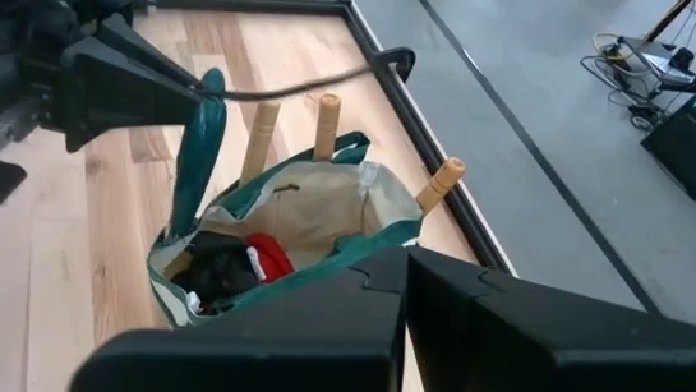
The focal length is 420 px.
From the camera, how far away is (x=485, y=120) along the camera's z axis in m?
2.094

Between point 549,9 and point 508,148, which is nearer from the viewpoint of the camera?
point 508,148

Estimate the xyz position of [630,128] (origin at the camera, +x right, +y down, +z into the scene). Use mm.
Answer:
(1720, -412, 2436)

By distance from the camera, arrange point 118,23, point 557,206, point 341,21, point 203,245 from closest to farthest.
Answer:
1. point 118,23
2. point 203,245
3. point 341,21
4. point 557,206

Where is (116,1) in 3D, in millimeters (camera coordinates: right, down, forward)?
(-146, -123, 267)

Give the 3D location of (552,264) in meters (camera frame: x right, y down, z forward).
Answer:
(0.827, 0.279, 1.643)

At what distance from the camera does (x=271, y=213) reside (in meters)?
0.367

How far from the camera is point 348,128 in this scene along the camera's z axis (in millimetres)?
579

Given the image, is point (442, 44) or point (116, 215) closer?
point (116, 215)

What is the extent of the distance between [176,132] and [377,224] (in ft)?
0.917

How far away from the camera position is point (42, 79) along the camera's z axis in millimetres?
195

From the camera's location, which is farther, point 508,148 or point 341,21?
point 508,148

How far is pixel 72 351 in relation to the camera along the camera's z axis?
341mm

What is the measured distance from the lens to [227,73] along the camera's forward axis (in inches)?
22.71

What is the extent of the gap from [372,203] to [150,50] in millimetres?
205

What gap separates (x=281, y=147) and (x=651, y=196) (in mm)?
2288

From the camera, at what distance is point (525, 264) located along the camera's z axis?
1.615 meters

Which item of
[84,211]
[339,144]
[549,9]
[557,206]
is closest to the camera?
[339,144]

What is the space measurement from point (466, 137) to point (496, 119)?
10.67 inches

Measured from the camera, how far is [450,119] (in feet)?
6.645

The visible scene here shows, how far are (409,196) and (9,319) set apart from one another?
1.102ft

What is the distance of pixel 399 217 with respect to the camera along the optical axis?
1.132 feet

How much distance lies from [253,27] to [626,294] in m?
1.758
